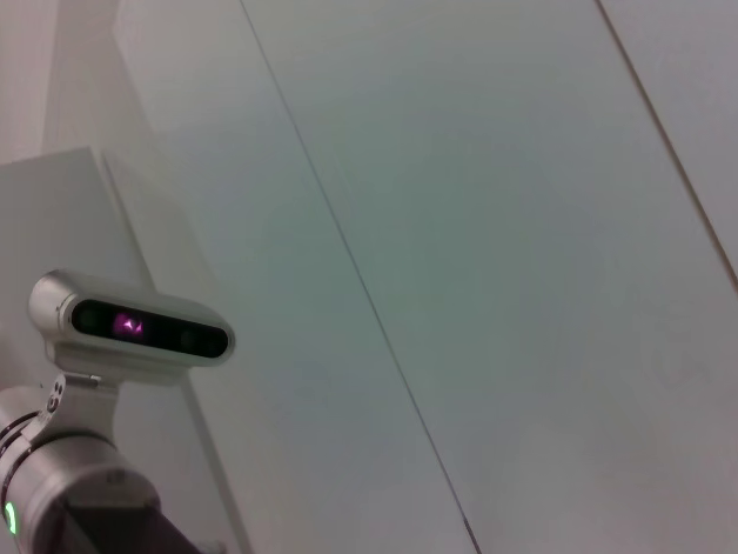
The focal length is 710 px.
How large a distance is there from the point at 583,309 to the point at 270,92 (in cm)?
45.5

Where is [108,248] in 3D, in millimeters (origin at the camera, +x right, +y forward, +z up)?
(-542, 1498, 59)

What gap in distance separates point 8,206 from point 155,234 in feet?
1.09

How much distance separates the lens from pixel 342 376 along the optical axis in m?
0.87

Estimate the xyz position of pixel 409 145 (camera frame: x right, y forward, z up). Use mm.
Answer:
(37, 644, 119)

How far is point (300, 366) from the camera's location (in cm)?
95.4

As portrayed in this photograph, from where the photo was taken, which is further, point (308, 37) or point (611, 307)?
point (308, 37)

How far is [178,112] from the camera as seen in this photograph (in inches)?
40.50

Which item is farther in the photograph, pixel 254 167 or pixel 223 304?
pixel 223 304

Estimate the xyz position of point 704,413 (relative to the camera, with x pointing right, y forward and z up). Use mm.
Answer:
(225, 478, -91)

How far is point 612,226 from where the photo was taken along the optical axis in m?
0.49

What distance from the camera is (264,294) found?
97.7 cm

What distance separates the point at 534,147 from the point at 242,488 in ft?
3.23

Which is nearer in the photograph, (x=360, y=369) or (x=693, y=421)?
(x=693, y=421)

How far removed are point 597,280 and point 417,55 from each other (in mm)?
243

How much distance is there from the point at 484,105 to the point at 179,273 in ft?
2.92

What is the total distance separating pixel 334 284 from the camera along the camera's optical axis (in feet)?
2.69

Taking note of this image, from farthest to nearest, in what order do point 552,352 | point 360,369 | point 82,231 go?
point 82,231, point 360,369, point 552,352

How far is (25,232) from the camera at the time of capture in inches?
57.19

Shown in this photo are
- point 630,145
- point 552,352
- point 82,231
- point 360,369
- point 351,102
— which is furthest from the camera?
point 82,231

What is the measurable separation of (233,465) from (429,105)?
0.91 m

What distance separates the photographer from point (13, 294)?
1.42 m

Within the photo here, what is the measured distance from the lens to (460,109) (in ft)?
1.91
